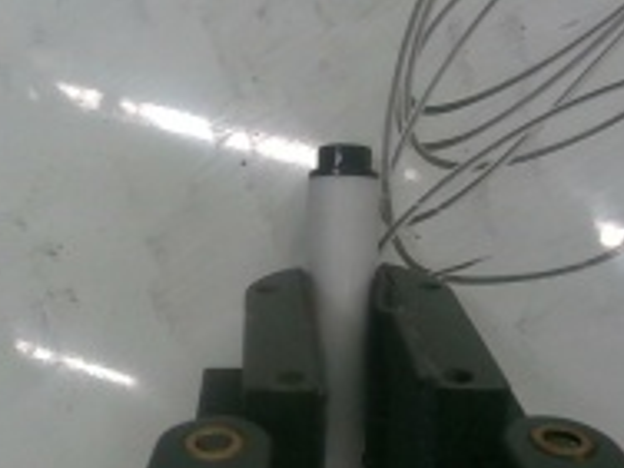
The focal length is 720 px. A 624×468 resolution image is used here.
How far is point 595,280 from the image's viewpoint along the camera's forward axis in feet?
0.346

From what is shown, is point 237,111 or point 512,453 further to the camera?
point 237,111

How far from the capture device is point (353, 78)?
4.47 inches

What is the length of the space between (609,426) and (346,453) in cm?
4.0

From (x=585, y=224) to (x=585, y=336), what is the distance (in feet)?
0.053

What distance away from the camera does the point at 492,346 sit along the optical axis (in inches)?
4.21

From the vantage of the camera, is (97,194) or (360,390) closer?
(360,390)

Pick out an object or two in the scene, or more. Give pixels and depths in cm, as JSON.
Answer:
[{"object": "white marker", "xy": [340, 240], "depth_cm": 8.9}]

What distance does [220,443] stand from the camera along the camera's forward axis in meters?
0.071

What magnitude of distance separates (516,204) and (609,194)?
0.013 meters

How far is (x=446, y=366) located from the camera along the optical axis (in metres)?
0.075

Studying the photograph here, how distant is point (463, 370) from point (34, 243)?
7.9 cm

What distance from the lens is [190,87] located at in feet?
0.388

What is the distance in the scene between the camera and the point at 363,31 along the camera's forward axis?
11.4 centimetres

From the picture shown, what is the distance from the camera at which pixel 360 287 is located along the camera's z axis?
90mm

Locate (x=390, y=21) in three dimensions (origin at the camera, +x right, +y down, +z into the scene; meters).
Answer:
(0.012, -0.032, 0.113)

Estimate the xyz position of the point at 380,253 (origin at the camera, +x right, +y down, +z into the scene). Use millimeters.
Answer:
(9, 3, 94)

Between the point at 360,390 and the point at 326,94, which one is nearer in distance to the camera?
the point at 360,390
